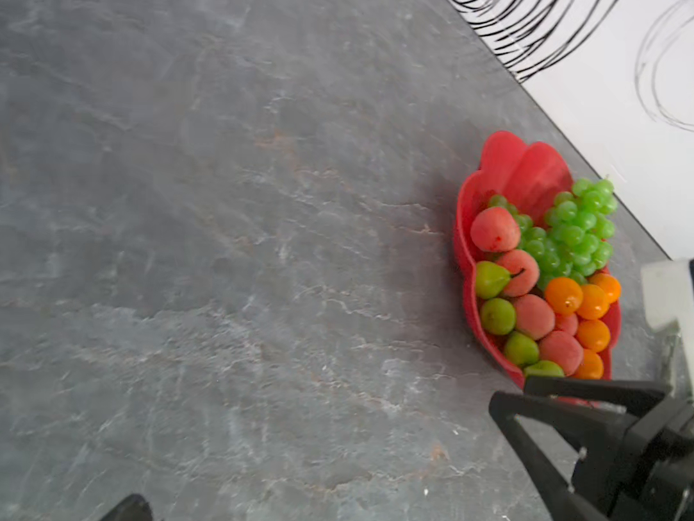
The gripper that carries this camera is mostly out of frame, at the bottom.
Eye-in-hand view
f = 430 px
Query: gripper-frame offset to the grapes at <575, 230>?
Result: right by 22 cm; down by 7 cm; forward by 32 cm
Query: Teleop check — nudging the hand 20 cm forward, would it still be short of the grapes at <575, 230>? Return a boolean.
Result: true
